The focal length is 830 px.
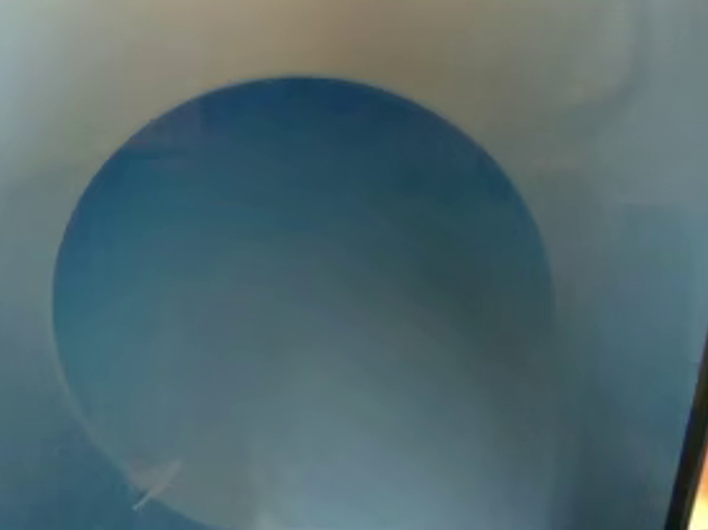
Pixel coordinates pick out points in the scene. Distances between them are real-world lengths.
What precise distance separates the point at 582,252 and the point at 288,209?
0.085 ft

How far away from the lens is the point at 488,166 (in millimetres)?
70

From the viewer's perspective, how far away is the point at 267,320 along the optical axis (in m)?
0.07

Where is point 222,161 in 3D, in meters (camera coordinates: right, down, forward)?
(-0.011, -0.009, 0.069)

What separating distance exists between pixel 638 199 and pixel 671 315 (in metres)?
0.01

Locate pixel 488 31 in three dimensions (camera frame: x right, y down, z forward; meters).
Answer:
(0.010, -0.018, 0.067)

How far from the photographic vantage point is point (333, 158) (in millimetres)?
70

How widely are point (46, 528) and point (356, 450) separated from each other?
32 millimetres

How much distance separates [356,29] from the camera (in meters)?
0.07

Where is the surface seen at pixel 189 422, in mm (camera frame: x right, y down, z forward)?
(-16, 15, 76)

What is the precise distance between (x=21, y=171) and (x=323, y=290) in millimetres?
28

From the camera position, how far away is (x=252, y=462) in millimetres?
78

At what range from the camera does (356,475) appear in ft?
0.26

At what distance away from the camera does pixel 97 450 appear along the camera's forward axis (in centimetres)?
7.7

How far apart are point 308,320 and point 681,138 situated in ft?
0.12

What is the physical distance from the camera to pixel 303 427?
0.08 meters

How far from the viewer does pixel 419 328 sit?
0.07 metres

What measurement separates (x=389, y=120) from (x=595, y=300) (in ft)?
0.08
